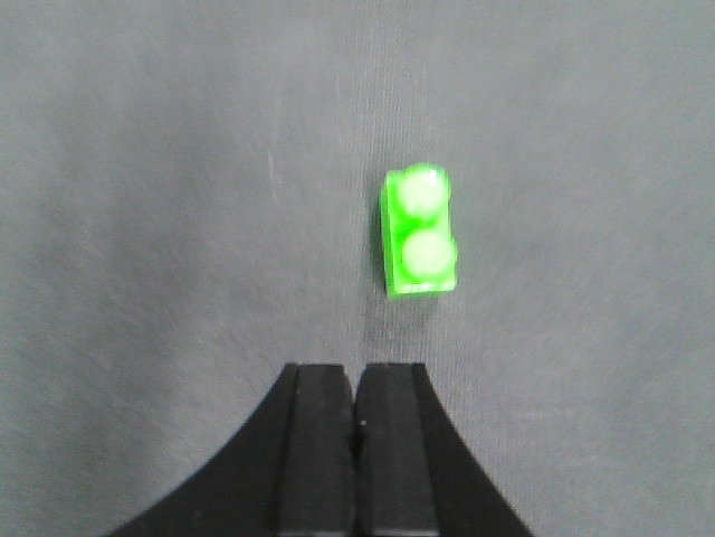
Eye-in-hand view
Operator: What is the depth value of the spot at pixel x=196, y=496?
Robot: The spot at pixel x=196, y=496 sits about 7.1 centimetres away.
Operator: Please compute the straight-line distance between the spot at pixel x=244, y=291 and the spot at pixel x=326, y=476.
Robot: Approximately 23.9 centimetres.
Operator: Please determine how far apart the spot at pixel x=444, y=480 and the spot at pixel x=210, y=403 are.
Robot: It's about 24.3 centimetres.
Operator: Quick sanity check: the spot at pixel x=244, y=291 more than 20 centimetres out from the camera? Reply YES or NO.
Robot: YES
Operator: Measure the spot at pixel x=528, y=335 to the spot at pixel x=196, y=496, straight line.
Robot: Just about 27.5 centimetres.
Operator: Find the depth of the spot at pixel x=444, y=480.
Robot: 7.6 centimetres, roughly.
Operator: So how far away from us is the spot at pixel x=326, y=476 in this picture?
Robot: Close to 7.8 centimetres.
